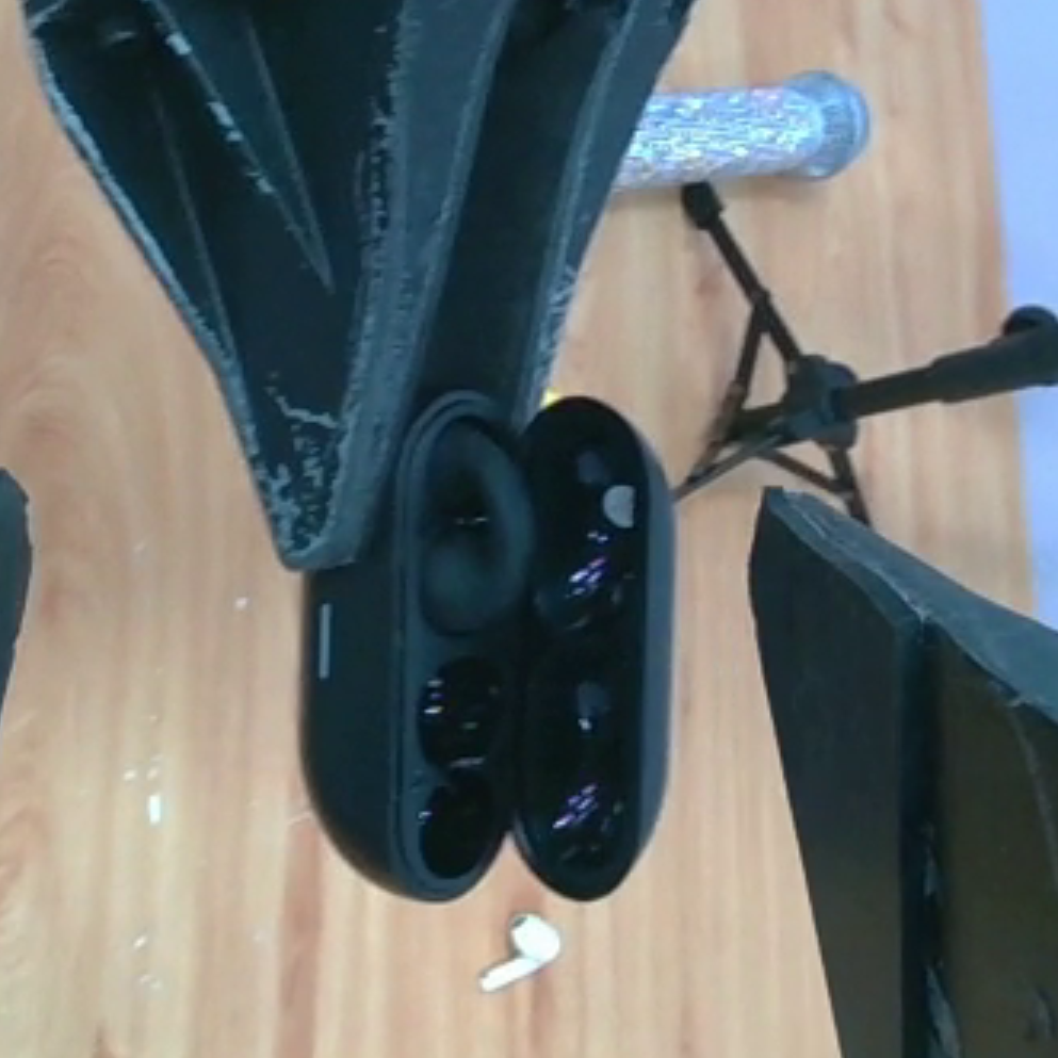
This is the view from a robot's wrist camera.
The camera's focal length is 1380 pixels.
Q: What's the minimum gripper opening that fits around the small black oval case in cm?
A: 4.7
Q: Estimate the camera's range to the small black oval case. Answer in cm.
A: 18.0
